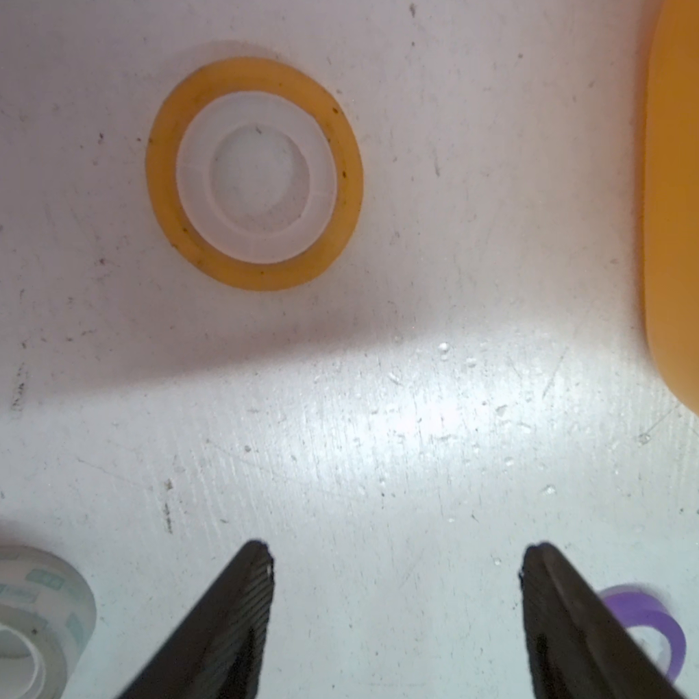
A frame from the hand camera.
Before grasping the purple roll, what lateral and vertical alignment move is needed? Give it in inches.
Right by 3.7 inches and down by 3.5 inches
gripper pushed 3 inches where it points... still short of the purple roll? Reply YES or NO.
NO
